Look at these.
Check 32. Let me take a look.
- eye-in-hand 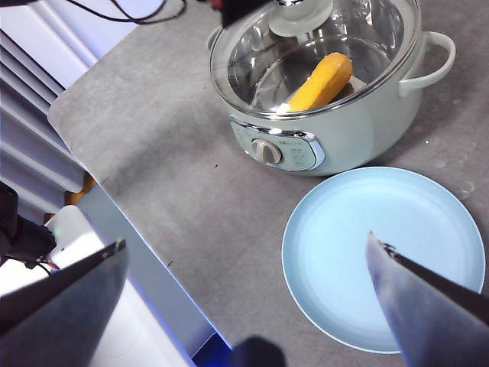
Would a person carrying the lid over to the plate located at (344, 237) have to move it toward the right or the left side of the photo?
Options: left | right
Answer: right
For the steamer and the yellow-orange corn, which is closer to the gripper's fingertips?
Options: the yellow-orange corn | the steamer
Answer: the steamer
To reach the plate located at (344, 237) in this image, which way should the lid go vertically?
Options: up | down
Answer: down
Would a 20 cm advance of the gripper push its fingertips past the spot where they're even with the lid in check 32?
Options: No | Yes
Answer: No
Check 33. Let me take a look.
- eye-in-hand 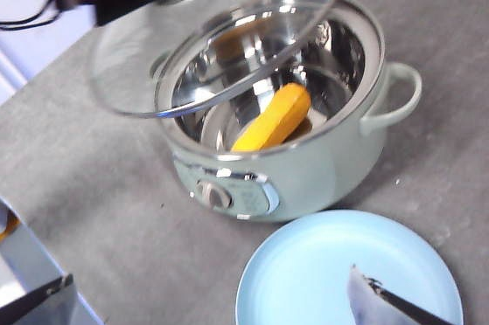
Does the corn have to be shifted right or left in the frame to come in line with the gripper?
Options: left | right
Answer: left
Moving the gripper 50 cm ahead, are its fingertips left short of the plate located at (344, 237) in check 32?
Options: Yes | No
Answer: No
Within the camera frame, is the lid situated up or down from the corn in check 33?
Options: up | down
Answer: up
